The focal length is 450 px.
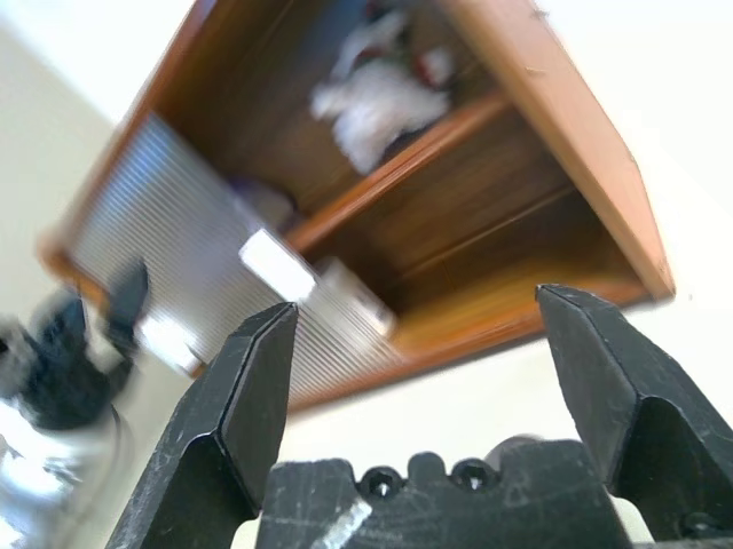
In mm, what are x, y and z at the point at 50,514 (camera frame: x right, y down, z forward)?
(-235, 180, 330)

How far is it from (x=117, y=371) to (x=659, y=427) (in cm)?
36.4

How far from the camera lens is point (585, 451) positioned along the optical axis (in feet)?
0.20

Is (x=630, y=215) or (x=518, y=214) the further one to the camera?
(x=518, y=214)

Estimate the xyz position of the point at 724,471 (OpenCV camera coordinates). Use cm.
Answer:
(4.7, 2.5, 5.6)

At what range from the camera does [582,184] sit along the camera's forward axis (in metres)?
0.27

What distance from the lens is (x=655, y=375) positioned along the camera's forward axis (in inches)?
2.71

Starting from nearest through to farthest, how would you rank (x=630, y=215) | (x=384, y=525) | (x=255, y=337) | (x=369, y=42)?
(x=384, y=525)
(x=255, y=337)
(x=630, y=215)
(x=369, y=42)

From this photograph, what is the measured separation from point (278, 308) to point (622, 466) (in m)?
0.07

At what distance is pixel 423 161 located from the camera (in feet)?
1.24

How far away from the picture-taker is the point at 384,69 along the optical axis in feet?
1.29

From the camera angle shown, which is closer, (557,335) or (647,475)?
(647,475)

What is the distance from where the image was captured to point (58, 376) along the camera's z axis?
0.30m

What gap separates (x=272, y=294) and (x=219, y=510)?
38.5 centimetres

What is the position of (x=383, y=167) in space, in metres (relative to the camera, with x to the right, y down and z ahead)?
(0.019, -0.098, 0.399)

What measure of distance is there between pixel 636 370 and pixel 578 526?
0.03 m

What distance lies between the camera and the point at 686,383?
6.7 cm

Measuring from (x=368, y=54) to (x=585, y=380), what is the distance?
1.310 ft

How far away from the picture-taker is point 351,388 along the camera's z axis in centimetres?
50.4

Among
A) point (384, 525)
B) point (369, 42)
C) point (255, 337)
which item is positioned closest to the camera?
point (384, 525)

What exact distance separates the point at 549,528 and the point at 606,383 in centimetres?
3.1

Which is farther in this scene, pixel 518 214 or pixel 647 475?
pixel 518 214

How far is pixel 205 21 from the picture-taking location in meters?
0.30
